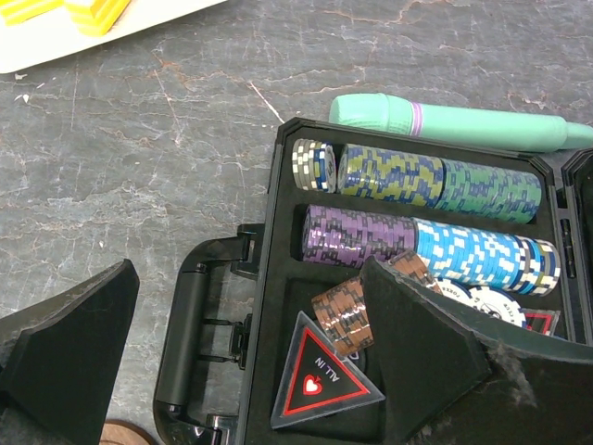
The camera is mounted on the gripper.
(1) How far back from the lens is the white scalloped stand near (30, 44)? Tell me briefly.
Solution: Roughly 14.4 in from the viewpoint.
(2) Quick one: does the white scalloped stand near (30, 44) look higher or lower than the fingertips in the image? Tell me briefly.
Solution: In the image, the white scalloped stand near (30, 44) appears higher than the fingertips.
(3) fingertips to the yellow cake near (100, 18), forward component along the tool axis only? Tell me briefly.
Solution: Still 11.3 in.
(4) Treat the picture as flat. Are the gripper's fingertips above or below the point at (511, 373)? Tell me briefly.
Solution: In the picture, the gripper's fingertips are above the point at (511, 373).
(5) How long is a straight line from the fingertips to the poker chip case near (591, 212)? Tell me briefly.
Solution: Estimated at 11.0 in.
